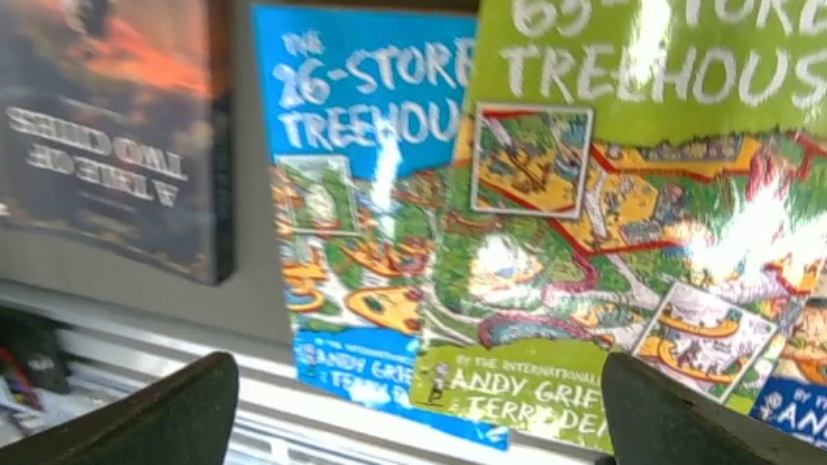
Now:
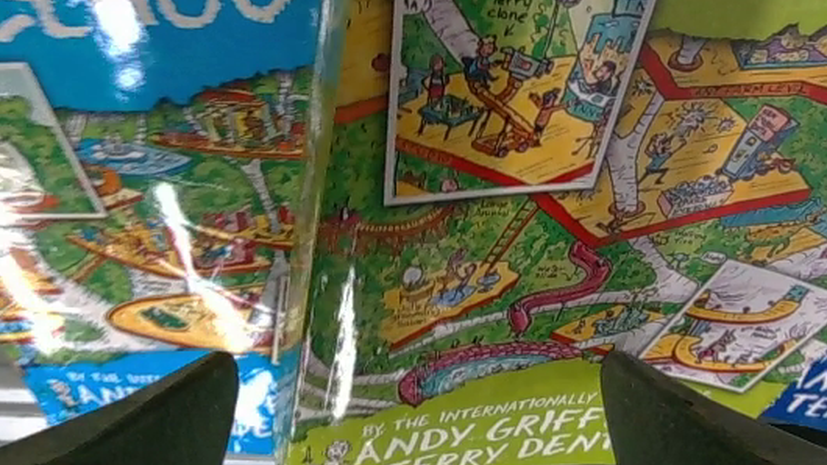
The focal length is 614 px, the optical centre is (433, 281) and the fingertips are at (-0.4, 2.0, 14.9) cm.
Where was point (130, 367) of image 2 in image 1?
[348, 338]
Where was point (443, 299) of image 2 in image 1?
[502, 272]
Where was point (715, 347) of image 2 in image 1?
[688, 354]
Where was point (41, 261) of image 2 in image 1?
[324, 259]
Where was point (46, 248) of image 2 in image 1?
[328, 252]
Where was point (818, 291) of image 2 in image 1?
[748, 315]
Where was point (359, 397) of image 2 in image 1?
[455, 329]
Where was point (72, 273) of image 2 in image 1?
[336, 268]
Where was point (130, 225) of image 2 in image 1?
[369, 241]
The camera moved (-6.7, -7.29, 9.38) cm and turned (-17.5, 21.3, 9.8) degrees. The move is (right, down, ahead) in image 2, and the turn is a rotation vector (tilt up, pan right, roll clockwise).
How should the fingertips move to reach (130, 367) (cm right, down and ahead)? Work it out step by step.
Same point in image 1: (348, 338)
Lens distortion: small
With the camera's turn undone = (348, 338) rotated by (17.5, -21.3, -9.8) degrees = (82, 180)
Disparity in y = 180 - 367 = -187 px
Pixels from centre = 180 - 281 = -101 px
Depth = (focal length × move down - pixels from centre × move ahead) / disparity = (614 × (-7.29) - (-101) × 9.38) / (-187) = (-4476.06 - (-947.38)) / (-187) = -3528.68 / (-187) = 18.9 cm
Right of the camera = (x - centre x) × depth / focal length = (130 - 433) × 18.9 / 614 = -9.3 cm
Down from the camera = (y - centre y) × depth / focal length = (367 - 281) × 18.9 / 614 = 2.6 cm
From the fingertips = (right, down, depth) - fingertips = (-9.3, 2.6, 18.9) - (-0.4, 2.0, 14.9) = (-8.9, 0.6, 4.0) cm
Between the fingers? no
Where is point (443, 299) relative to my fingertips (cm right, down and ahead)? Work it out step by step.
Same point in image 1: (502, 272)
Lens distortion: small
With the camera's turn undone = (502, 272) rotated by (17.5, -21.3, -9.8) degrees = (246, 81)
Disparity in y = 81 - 299 = -218 px
Pixels from centre = 81 - 281 = -200 px
Depth = (focal length × move down - pixels from centre × move ahead) / disparity = (614 × (-7.29) - (-200) × 9.38) / (-218) = (-4476.06 - (-1876)) / (-218) = -2600.06 / (-218) = 11.9 cm
Right of the camera = (x - centre x) × depth / focal length = (443 - 433) × 11.9 / 614 = 0.2 cm
Down from the camera = (y - centre y) × depth / focal length = (299 - 281) × 11.9 / 614 = 0.3 cm
From the fingertips = (right, down, depth) - fingertips = (0.2, 0.3, 11.9) - (-0.4, 2.0, 14.9) = (0.6, -1.7, -3.0) cm
Between the fingers? no
